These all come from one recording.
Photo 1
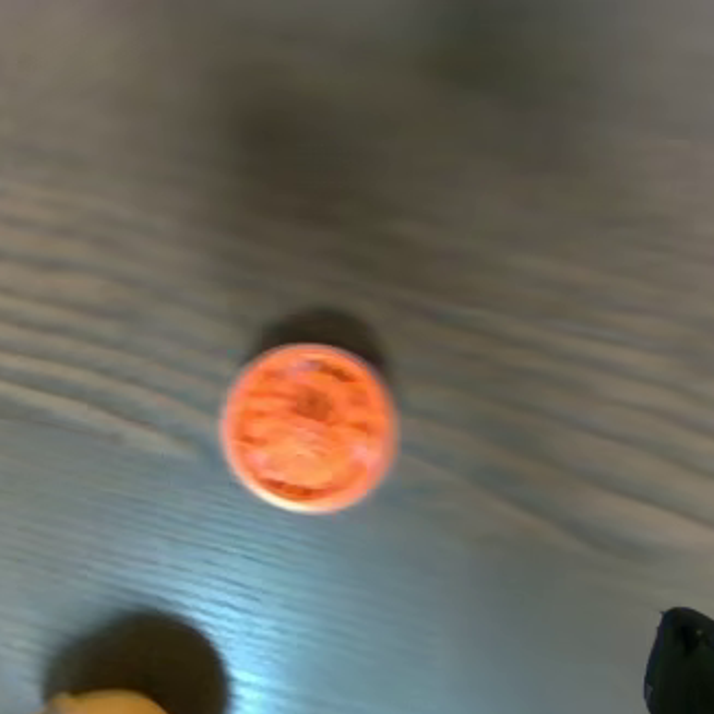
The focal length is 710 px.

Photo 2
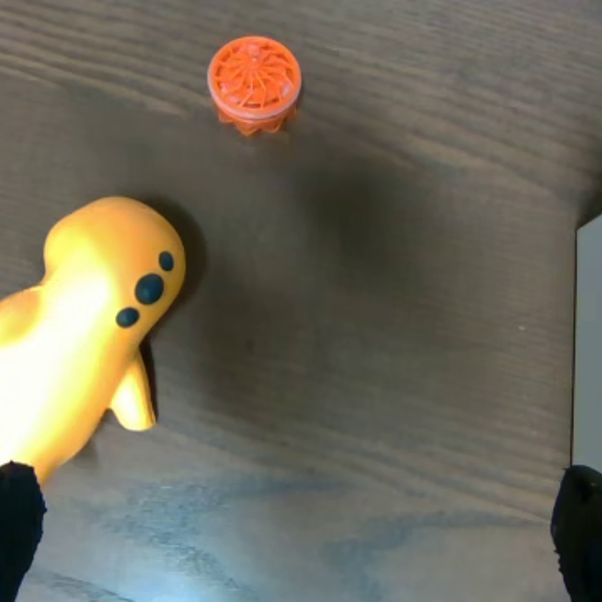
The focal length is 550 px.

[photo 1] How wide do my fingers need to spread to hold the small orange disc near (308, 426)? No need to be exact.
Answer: 5 cm.
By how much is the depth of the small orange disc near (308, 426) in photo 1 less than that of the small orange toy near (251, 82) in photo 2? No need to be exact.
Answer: 8 cm.
